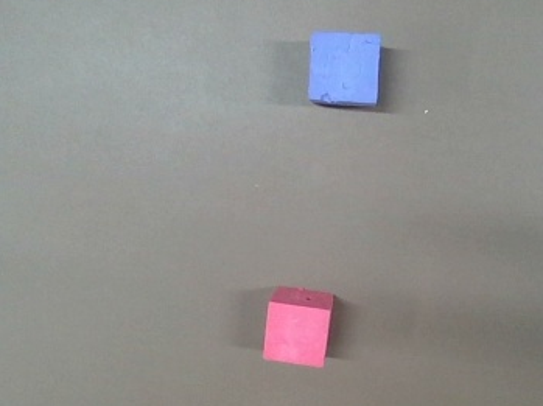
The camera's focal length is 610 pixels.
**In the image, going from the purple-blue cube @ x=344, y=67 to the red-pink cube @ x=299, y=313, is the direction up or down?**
down

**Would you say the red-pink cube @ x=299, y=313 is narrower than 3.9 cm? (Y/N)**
N

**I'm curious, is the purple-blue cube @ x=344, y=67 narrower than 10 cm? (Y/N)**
Y

